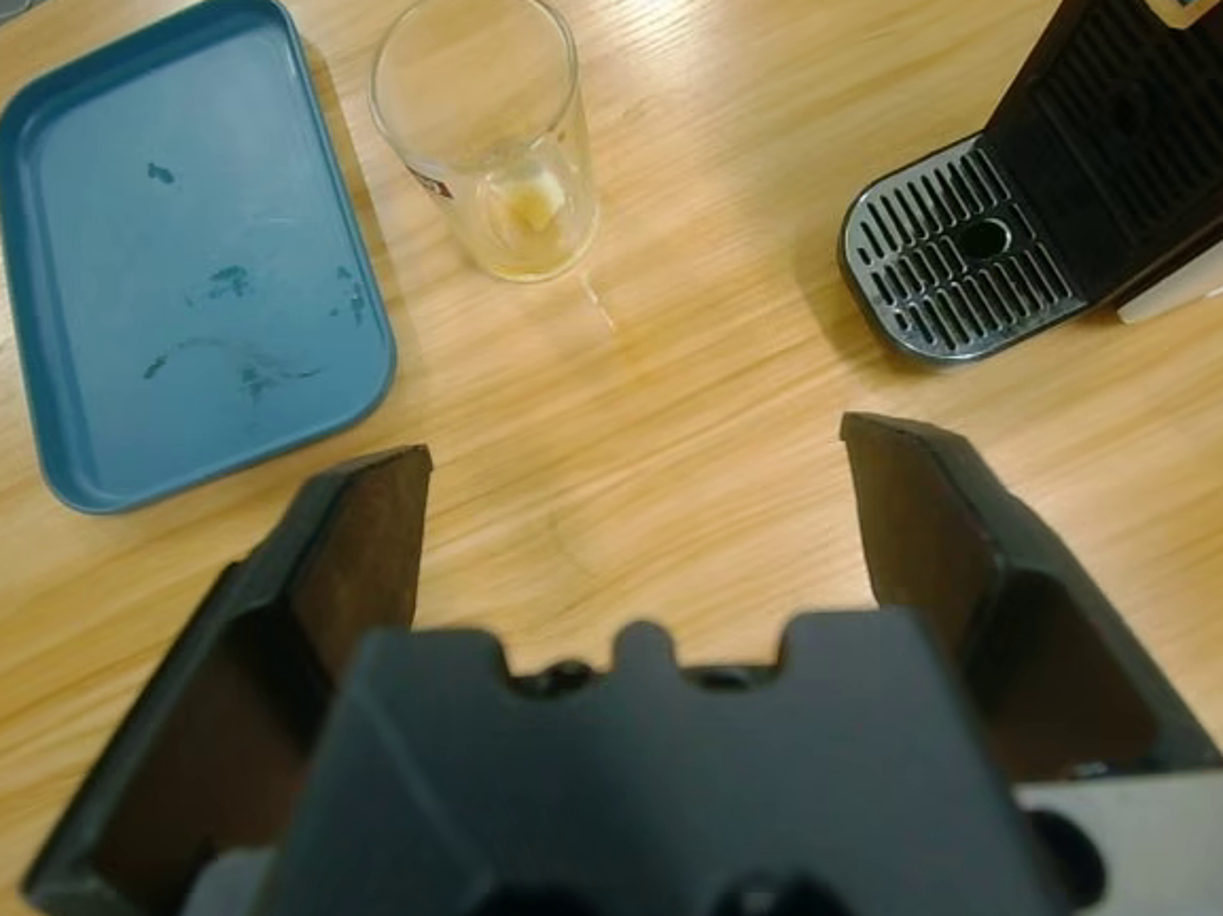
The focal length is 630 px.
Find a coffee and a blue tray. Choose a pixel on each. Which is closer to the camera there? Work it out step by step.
Coffee: at (533, 208), depth ≈ 23.2 cm
Blue tray: at (170, 261), depth ≈ 29.6 cm
Depths: 23.2 < 29.6
Answer: coffee
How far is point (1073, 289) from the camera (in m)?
0.239
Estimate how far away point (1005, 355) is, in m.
0.263
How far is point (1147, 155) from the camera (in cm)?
18.9
